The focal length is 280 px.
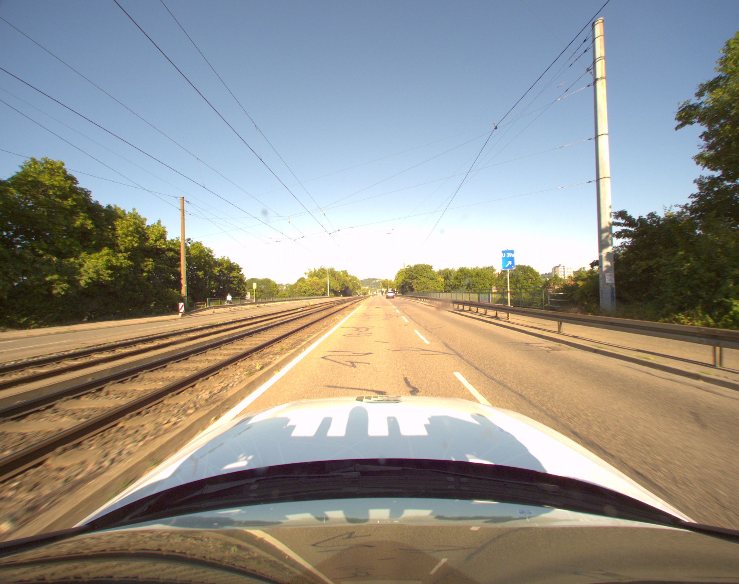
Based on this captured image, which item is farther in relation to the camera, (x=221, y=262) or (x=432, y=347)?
(x=221, y=262)

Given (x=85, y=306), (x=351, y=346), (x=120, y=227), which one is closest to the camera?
(x=351, y=346)

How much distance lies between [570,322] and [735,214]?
8212mm

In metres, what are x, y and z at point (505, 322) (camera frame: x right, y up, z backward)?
(5.64, -1.35, -11.87)

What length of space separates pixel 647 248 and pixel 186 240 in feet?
123

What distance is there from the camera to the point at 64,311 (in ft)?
58.2

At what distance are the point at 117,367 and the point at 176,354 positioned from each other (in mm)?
1516

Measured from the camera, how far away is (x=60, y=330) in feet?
51.6

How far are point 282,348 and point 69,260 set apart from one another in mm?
21243

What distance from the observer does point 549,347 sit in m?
7.16

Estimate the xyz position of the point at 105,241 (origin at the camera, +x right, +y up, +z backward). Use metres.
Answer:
(-21.05, 3.76, -21.65)

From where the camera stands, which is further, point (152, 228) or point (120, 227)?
point (152, 228)

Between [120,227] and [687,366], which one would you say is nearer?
[687,366]

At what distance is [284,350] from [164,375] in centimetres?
237

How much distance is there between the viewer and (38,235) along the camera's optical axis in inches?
797

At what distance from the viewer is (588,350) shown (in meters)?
6.84

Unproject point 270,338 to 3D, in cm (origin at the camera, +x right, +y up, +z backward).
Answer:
(-344, -158, -918)

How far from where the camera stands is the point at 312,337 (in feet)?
28.4

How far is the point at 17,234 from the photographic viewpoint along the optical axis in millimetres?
18143

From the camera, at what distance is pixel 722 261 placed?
7856 millimetres

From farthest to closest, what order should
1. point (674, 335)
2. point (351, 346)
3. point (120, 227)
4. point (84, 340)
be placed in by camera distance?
1. point (120, 227)
2. point (84, 340)
3. point (351, 346)
4. point (674, 335)

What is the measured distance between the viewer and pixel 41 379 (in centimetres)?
497

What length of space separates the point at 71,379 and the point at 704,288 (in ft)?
50.4
